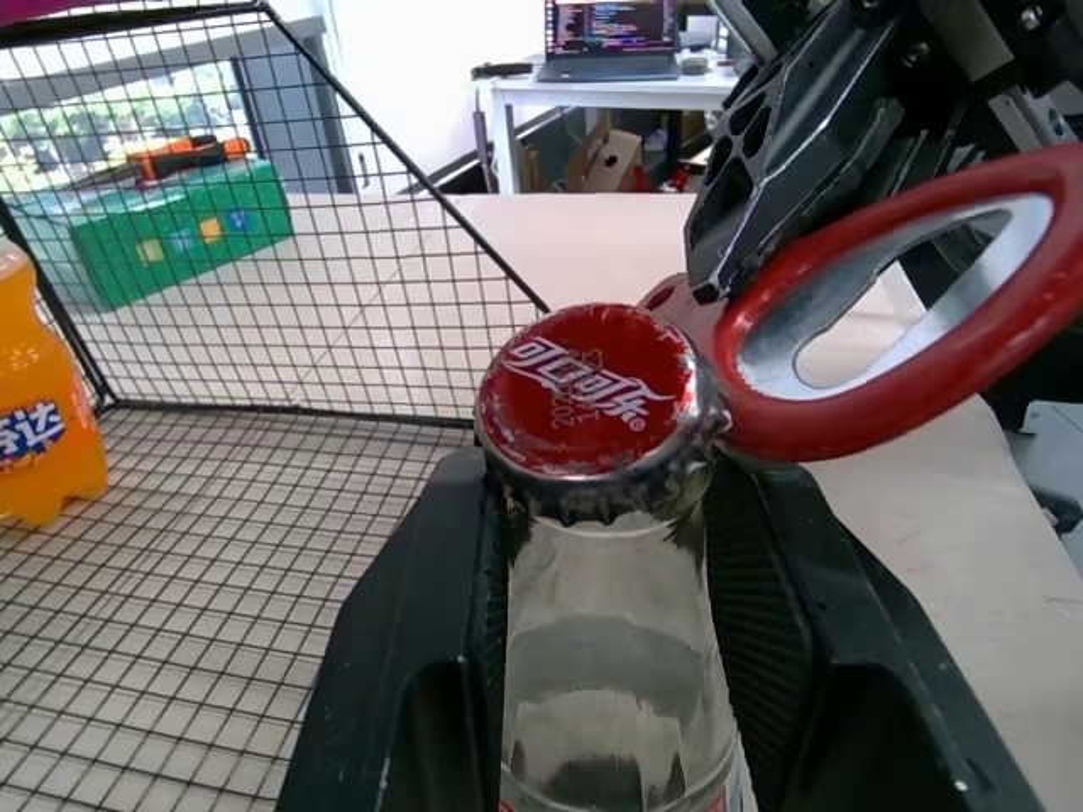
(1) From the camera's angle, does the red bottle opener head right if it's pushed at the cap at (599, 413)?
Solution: no
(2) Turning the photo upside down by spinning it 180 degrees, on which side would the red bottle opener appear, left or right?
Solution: left
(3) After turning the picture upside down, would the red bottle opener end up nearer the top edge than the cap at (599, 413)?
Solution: no
